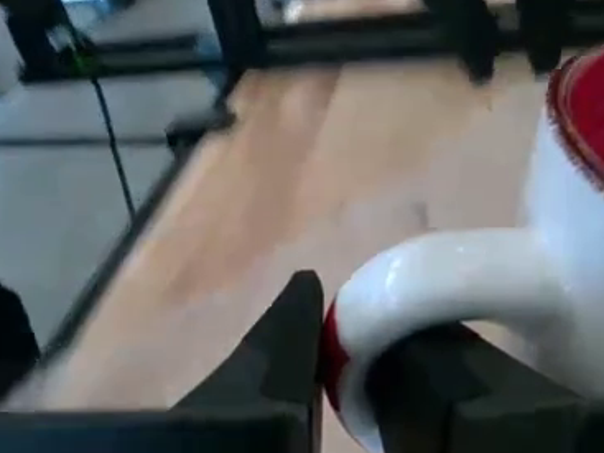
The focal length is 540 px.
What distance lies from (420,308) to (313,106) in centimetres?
43.0

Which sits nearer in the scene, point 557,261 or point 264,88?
point 557,261

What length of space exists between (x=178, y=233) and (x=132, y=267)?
0.134 feet

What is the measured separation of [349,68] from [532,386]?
506 millimetres

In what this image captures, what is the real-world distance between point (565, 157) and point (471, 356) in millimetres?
32

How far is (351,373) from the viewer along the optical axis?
0.083 meters

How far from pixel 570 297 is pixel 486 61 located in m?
0.125

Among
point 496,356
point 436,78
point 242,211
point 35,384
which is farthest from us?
point 436,78

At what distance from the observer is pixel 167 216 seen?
0.402 metres

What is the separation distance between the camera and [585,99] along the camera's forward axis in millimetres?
103

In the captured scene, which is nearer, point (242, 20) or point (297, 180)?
point (297, 180)

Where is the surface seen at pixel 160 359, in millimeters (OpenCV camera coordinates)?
(-79, 74, 298)

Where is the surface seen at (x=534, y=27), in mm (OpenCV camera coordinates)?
(85, -73, 193)

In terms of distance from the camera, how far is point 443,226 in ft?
1.102

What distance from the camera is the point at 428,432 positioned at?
0.070 m

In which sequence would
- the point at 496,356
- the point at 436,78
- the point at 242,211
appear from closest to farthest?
the point at 496,356, the point at 242,211, the point at 436,78

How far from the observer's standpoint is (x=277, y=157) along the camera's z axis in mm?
434

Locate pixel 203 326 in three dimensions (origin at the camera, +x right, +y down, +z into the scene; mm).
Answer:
(-57, 58, 310)

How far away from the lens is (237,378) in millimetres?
63

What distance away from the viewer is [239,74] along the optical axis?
1.811 ft

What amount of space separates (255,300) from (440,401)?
258mm

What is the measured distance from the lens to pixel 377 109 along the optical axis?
460mm

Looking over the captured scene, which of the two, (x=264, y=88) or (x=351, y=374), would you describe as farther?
(x=264, y=88)
